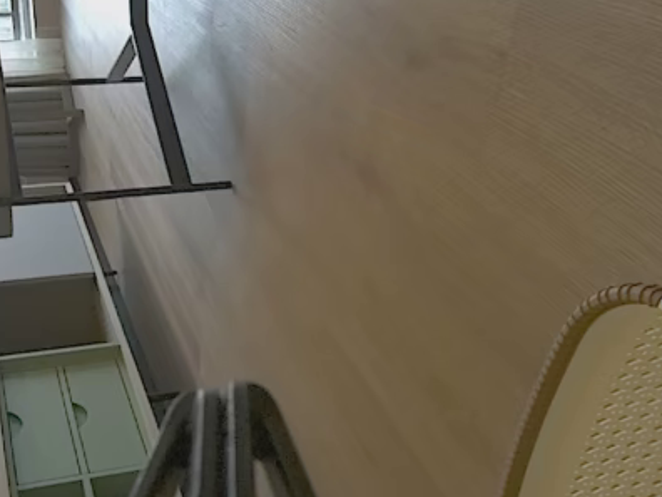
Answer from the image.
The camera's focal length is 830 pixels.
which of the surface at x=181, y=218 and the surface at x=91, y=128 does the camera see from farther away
surface at x=91, y=128
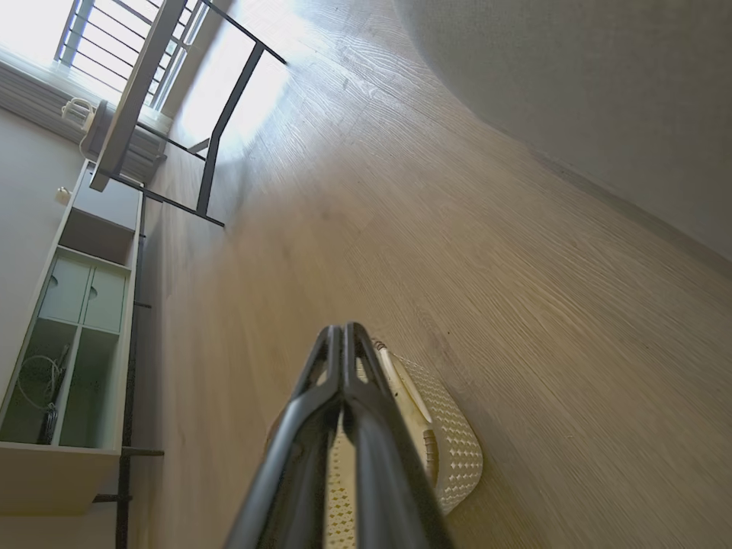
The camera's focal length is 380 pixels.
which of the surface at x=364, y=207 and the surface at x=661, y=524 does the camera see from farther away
surface at x=364, y=207
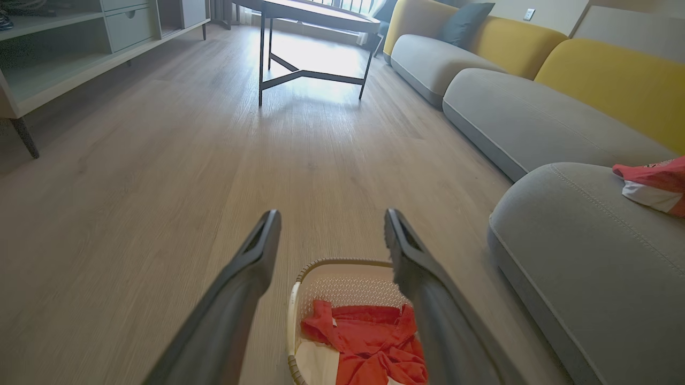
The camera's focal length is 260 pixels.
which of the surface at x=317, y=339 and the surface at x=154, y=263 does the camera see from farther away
surface at x=154, y=263
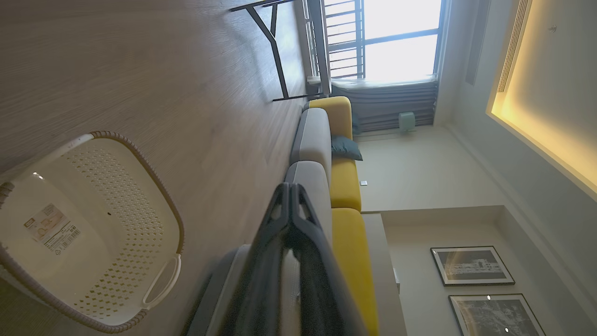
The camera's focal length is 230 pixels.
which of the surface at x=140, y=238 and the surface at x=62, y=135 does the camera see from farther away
surface at x=140, y=238
